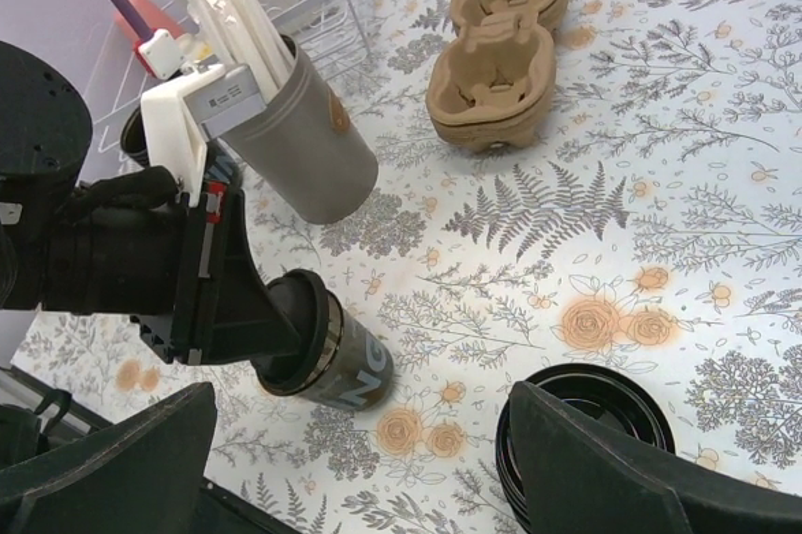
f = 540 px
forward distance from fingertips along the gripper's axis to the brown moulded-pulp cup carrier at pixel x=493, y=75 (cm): 42.1
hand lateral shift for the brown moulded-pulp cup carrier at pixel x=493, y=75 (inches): right 4.7
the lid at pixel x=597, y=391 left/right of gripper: right
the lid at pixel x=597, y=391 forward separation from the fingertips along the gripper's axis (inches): 3.3
